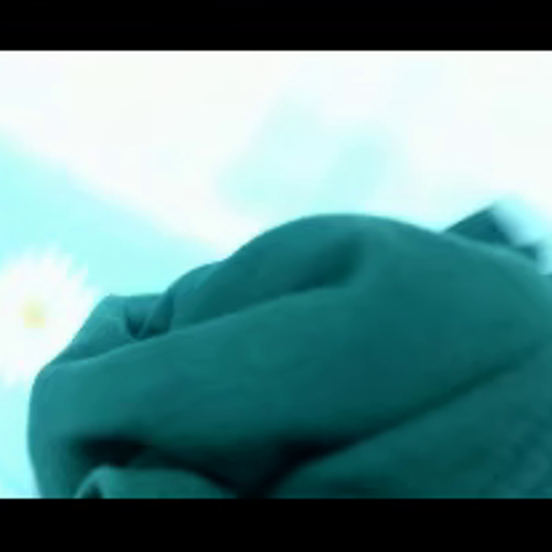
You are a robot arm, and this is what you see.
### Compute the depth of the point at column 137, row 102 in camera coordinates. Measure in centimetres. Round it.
Roughly 56 cm.

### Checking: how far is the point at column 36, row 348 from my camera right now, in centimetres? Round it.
Roughly 51 cm.

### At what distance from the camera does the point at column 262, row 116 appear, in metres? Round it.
Roughly 0.52 m.

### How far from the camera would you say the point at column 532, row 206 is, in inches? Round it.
Roughly 17 in.

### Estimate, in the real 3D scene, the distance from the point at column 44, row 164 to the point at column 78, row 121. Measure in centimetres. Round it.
Roughly 5 cm.

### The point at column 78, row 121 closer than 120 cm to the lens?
Yep.

